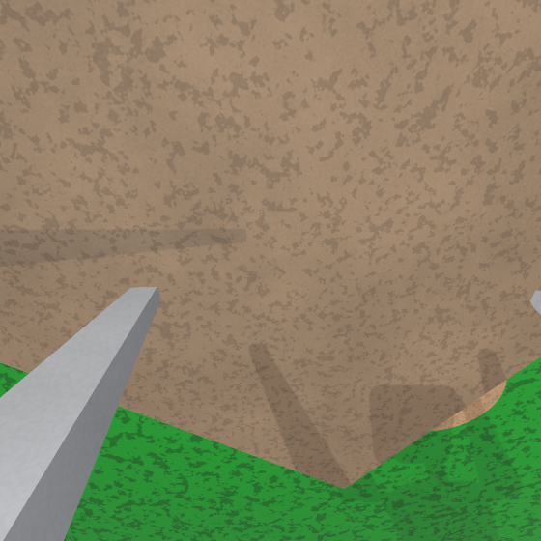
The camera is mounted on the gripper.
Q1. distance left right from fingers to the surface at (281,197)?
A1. left: 15 mm

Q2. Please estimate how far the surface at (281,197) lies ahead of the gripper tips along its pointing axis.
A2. 41 mm

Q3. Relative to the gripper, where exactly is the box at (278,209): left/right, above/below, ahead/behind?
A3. left: 16 mm; up: 7 mm; forward: 41 mm

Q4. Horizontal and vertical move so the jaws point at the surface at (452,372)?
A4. right: 68 mm; down: 77 mm

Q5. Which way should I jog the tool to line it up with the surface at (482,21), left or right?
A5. right

